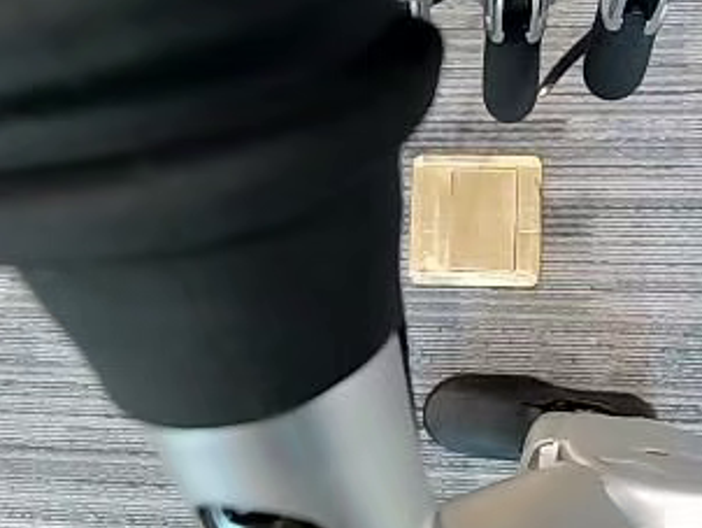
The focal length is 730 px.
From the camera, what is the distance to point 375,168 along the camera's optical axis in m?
0.065

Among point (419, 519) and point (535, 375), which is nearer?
point (419, 519)

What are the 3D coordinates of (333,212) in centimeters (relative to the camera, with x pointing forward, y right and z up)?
(6.1, -0.1, 0.4)

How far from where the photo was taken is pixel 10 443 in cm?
69.0

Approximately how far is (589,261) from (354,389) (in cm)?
55.3

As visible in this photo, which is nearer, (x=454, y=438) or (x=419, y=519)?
(x=419, y=519)

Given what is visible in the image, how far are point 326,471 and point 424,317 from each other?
0.550 meters

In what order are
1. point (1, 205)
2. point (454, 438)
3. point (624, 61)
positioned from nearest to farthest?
point (1, 205) → point (624, 61) → point (454, 438)

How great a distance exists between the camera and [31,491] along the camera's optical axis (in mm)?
686

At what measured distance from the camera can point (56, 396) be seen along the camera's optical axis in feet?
2.227

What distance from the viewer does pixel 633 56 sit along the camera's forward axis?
0.183 meters

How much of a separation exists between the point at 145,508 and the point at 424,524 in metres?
0.628

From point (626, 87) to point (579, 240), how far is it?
1.340 ft

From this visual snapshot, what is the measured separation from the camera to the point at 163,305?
0.205 feet

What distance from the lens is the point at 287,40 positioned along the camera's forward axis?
53 mm

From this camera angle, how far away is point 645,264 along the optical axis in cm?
57.6

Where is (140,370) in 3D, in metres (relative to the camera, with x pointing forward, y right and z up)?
(0.067, -0.018, -0.009)

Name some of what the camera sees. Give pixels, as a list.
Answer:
- small brass floor plate (475, 219)
